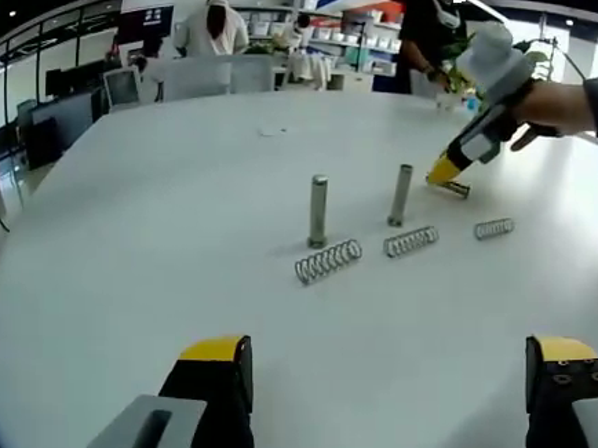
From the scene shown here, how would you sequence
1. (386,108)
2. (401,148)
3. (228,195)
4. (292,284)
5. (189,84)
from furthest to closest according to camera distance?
(189,84)
(386,108)
(401,148)
(228,195)
(292,284)

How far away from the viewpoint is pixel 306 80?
239.2cm

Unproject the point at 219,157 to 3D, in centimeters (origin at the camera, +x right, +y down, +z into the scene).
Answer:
(-12.0, -9.3, 40.9)

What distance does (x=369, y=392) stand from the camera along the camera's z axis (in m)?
0.127

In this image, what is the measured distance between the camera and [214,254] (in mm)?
225

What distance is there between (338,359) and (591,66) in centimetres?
490.6

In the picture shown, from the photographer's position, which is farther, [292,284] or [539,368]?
[292,284]

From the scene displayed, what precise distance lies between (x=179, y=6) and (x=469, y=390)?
4.282 m

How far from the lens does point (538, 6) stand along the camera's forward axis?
2223mm

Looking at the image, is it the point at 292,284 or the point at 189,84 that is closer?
the point at 292,284

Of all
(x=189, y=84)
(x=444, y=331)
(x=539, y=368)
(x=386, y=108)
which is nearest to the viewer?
(x=539, y=368)

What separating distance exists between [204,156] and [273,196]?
172 mm

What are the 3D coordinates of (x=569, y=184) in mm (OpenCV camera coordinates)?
(528, -78, 386)

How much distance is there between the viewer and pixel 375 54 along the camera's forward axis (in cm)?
390.4

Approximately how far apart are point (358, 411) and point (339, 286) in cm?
9.2

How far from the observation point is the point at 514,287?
0.591 feet

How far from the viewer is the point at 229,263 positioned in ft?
0.707

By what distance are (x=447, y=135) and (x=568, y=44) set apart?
15.041 ft

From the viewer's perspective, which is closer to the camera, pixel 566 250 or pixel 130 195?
pixel 566 250

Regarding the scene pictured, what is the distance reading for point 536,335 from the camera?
0.450 feet

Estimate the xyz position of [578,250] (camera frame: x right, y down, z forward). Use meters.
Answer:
(0.303, 0.035, 0.210)

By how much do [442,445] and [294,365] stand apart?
86mm

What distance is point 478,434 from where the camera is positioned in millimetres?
94
